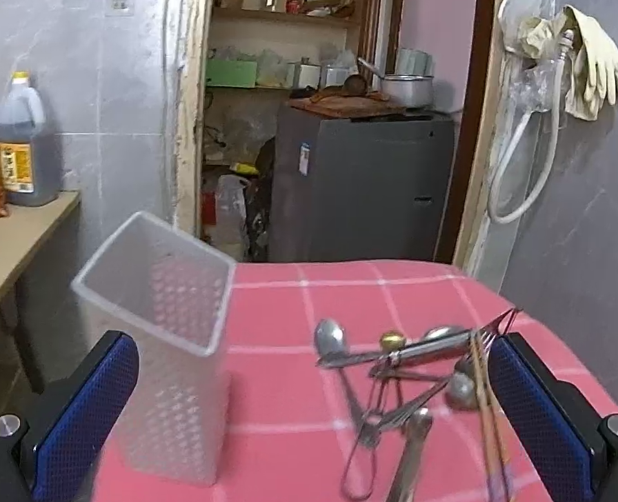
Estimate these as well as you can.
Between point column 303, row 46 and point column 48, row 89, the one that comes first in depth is point column 48, row 89.
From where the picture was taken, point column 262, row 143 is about seventy-nine inches away.
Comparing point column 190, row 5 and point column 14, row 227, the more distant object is point column 190, row 5.
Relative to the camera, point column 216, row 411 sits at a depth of ten inches.
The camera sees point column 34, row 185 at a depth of twenty-six inches.
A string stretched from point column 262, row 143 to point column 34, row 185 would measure fifty-six inches.
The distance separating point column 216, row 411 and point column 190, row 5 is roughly twenty-eight inches.
